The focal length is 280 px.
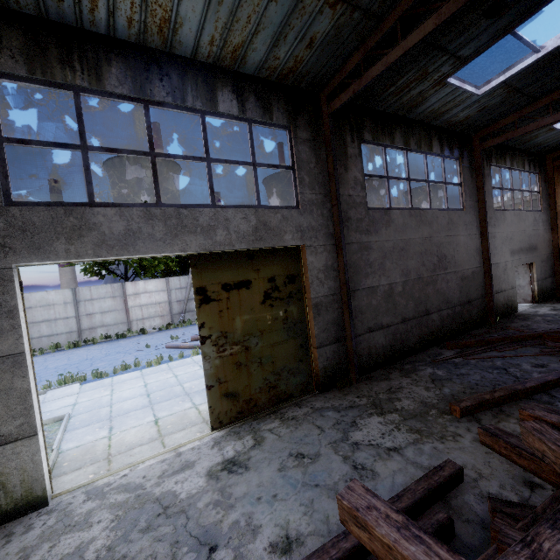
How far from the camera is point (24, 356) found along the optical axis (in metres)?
4.39

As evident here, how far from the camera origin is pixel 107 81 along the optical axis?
5.04 m

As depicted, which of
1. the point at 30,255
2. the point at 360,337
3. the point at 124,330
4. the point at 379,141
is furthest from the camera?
the point at 124,330

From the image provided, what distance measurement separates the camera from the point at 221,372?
6.21m

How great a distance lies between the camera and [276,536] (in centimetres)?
355

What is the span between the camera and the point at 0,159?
14.3 ft

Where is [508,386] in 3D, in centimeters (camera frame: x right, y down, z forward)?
(503, 234, 615)

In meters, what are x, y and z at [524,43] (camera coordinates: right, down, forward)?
(6.16, -5.96, 7.05)

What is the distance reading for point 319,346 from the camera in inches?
288

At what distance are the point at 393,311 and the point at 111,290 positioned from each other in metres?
18.7

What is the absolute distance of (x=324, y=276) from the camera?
7.45 meters

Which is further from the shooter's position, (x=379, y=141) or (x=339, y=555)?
(x=379, y=141)

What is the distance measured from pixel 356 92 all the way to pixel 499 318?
37.9ft

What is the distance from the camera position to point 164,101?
219 inches

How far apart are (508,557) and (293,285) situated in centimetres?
602

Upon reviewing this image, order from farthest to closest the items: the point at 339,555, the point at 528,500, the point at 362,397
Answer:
the point at 362,397 > the point at 528,500 > the point at 339,555

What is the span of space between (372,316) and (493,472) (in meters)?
4.55

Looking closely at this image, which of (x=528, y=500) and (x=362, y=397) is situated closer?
(x=528, y=500)

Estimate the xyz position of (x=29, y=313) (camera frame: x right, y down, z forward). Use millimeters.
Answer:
(-15416, 2072, 17219)

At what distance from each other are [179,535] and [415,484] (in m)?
3.23

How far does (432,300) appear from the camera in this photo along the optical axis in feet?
32.4

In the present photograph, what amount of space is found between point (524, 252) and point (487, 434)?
46.7ft

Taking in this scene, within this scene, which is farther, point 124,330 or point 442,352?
point 124,330
